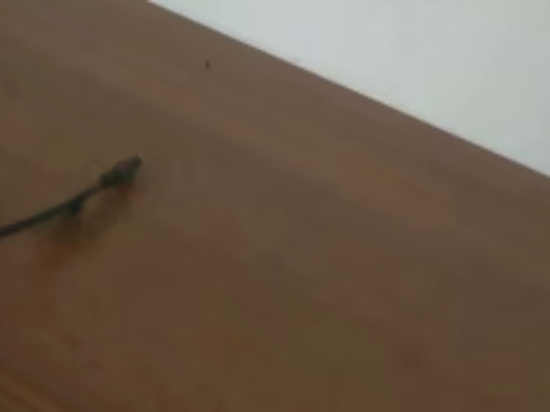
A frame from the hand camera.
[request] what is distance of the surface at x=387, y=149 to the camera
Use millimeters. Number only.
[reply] 577
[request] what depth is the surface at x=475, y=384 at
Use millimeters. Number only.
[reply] 404
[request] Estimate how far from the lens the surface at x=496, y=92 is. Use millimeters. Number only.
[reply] 612
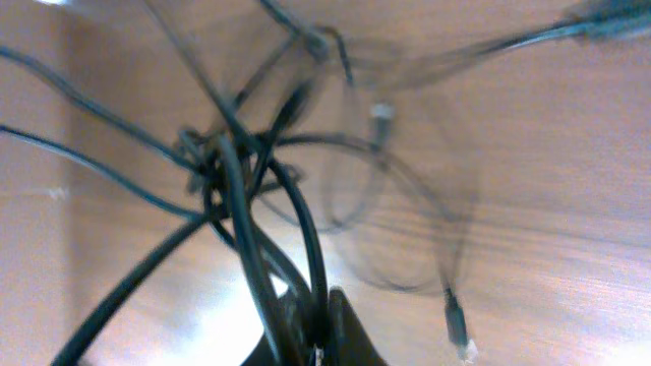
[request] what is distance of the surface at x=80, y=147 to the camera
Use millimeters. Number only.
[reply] 707
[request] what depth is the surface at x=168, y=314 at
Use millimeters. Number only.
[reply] 553
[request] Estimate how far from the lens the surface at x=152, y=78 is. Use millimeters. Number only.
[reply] 557
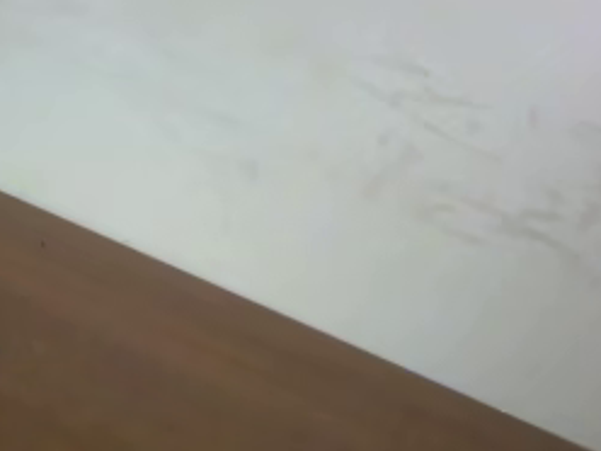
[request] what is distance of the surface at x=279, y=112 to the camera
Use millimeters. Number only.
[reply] 607
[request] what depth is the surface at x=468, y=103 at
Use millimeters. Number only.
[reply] 597
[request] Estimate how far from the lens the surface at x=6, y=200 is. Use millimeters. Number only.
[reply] 627
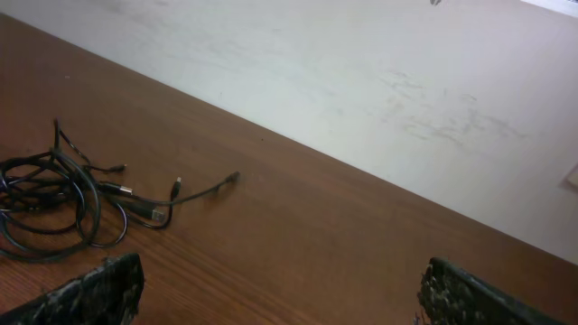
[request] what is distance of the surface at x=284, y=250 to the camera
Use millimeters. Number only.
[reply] 354
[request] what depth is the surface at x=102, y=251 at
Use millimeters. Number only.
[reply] 278
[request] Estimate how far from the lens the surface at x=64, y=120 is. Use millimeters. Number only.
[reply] 445
